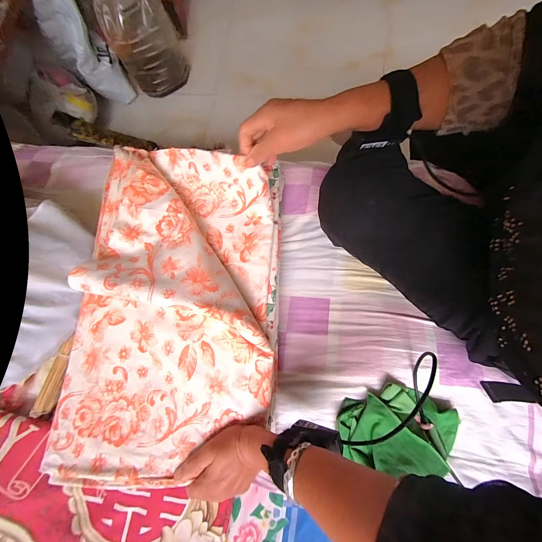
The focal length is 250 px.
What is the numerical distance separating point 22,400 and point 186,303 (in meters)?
0.401

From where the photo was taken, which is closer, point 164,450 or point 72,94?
point 164,450

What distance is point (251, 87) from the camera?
1.213 m

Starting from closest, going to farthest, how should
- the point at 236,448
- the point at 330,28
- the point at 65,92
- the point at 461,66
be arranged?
1. the point at 461,66
2. the point at 236,448
3. the point at 65,92
4. the point at 330,28

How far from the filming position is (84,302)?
38.5 centimetres

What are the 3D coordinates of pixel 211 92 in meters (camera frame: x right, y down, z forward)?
(-0.290, -0.875, 1.228)

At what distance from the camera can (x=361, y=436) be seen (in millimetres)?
380

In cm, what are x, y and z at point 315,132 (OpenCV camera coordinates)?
(5.5, -17.2, 31.1)

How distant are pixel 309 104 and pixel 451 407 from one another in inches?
18.78

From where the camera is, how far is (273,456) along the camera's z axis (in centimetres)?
27.4

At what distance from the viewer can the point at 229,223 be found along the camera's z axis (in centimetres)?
42.2

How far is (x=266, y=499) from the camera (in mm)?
402

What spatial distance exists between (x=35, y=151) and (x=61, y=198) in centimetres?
16.6

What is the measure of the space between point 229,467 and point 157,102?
1484mm

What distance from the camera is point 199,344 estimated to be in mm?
373

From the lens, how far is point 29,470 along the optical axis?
401 millimetres

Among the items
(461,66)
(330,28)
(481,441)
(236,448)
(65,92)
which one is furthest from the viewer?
(330,28)

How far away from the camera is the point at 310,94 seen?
4.075ft

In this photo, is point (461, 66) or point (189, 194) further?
point (189, 194)

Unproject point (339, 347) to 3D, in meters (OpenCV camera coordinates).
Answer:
(0.117, 0.130, 0.426)

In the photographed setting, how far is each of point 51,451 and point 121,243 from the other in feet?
0.974

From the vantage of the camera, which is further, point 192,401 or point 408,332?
point 408,332

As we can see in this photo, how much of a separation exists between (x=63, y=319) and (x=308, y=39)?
1.542 m
